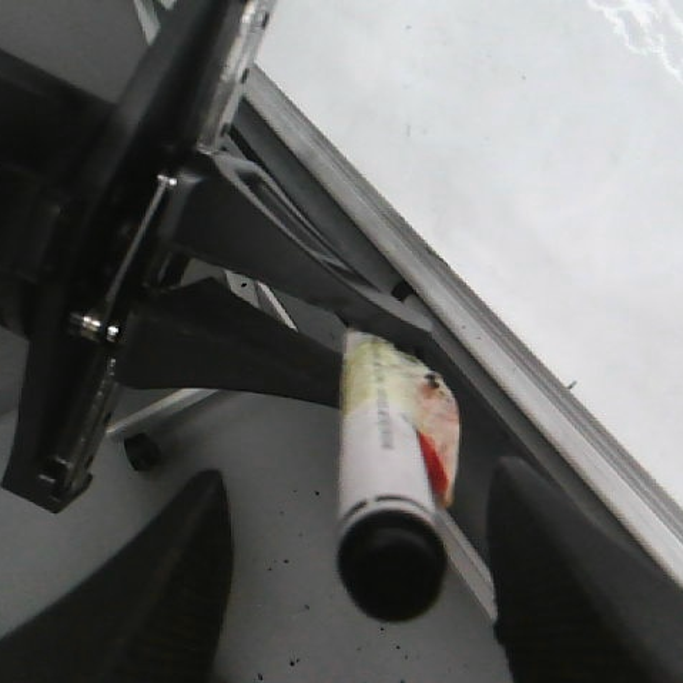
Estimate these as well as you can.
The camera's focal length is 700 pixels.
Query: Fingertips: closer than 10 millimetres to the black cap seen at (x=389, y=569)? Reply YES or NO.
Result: NO
